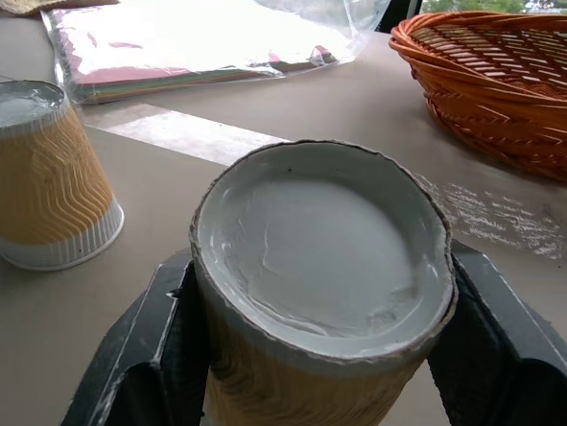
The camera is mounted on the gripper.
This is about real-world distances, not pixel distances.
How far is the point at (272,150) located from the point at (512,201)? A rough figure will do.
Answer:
0.24 m
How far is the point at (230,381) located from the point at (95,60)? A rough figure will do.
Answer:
0.38 m
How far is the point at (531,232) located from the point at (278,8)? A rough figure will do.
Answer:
0.43 m
